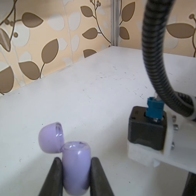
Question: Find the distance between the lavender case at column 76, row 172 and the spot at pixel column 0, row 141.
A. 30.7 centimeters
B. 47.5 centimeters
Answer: A. 30.7 centimeters

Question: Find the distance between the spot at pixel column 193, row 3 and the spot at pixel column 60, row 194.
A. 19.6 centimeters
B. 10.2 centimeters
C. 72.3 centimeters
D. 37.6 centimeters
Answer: C. 72.3 centimeters

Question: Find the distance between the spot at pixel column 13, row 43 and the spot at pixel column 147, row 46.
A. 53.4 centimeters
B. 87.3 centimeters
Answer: A. 53.4 centimeters

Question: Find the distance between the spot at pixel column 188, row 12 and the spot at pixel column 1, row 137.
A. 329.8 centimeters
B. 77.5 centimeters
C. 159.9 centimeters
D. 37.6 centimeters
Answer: B. 77.5 centimeters

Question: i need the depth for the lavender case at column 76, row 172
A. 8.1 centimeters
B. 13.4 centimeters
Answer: A. 8.1 centimeters

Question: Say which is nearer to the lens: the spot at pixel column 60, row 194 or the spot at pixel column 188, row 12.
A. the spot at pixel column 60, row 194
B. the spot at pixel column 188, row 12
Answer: A. the spot at pixel column 60, row 194

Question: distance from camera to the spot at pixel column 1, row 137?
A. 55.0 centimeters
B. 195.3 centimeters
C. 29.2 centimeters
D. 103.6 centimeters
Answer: C. 29.2 centimeters

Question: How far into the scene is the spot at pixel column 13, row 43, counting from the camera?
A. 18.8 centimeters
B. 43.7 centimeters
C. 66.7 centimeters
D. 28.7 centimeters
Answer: B. 43.7 centimeters

